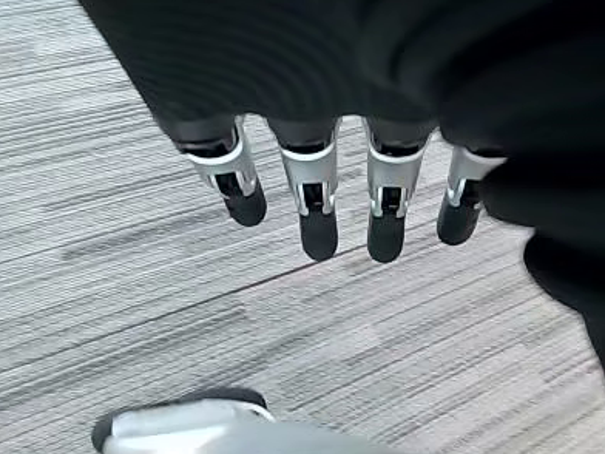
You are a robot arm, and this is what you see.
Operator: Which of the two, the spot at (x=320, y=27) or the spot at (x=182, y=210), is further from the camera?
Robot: The spot at (x=182, y=210).
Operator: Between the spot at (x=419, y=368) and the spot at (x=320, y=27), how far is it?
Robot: 53.9 centimetres.
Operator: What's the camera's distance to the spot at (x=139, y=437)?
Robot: 26.2 centimetres.
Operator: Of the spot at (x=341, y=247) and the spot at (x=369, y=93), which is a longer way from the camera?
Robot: The spot at (x=341, y=247).
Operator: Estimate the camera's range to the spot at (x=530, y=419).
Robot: 55.6 centimetres.
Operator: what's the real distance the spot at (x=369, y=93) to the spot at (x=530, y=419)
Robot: 60.5 centimetres.
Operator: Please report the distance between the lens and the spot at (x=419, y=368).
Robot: 55.5 centimetres.
